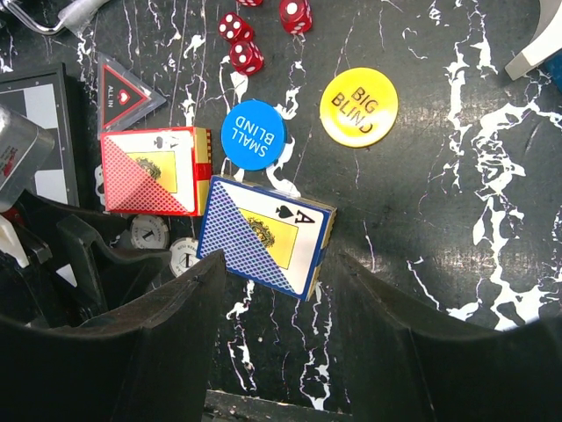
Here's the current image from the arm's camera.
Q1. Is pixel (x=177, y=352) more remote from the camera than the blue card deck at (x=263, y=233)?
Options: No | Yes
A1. No

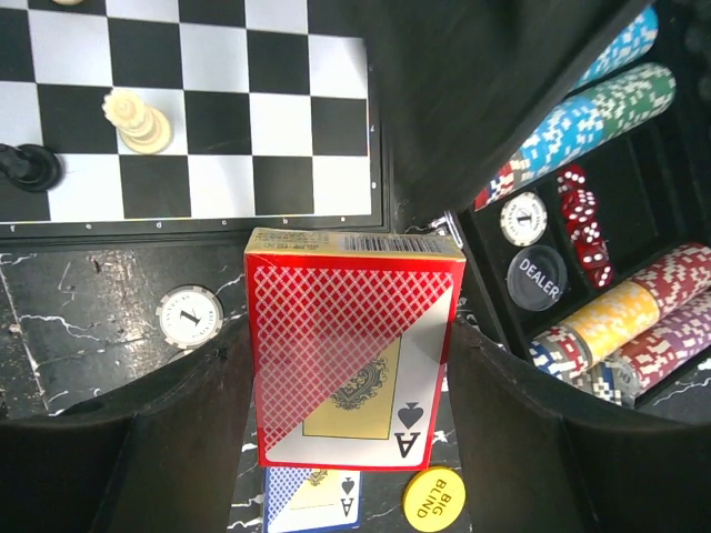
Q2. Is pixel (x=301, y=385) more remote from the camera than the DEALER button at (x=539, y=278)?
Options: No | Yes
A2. No

